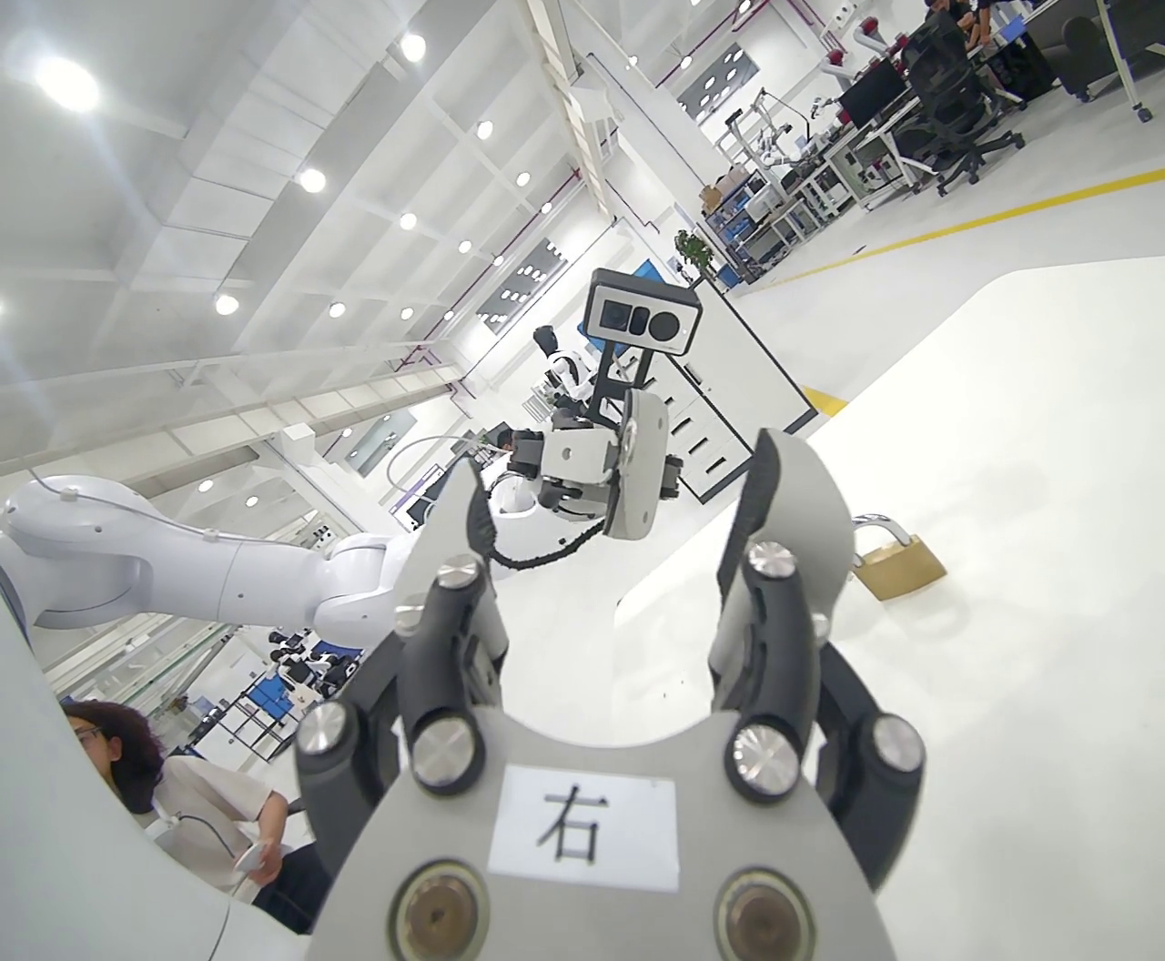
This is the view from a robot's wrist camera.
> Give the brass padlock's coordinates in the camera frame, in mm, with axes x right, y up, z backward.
(202, -70, -262)
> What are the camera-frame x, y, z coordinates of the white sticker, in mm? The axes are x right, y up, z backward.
(-2, -44, -50)
